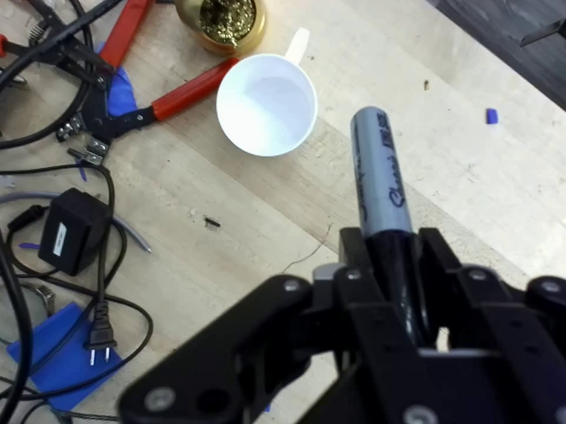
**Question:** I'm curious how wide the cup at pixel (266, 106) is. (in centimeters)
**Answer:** approximately 7.3 cm

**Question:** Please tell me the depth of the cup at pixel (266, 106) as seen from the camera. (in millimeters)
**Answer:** approximately 325 mm

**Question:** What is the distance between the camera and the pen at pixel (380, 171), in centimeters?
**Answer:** approximately 18.4 cm

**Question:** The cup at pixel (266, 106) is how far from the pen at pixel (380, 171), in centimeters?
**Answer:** approximately 16.7 cm

